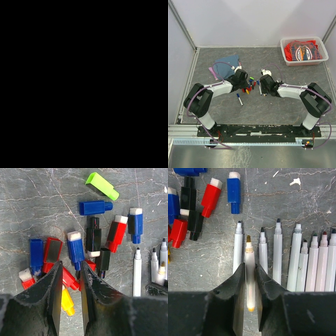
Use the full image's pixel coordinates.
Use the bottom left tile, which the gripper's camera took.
TCP to the green cap at (102, 185) along tool axis: 6.1 centimeters
fingertip plane to the blue cap at (95, 207): 4.7 centimeters
the pen caps at (75, 248) depth along approach from the jaw tips: 1.9 centimeters
required lateral move for the blue cap at (95, 207): right
the red cap at (69, 279) fingertip range: 2.4 centimeters
left or right from the jaws to the green cap at (102, 185): right
the yellow cap at (67, 303) depth: 17.2 centimeters
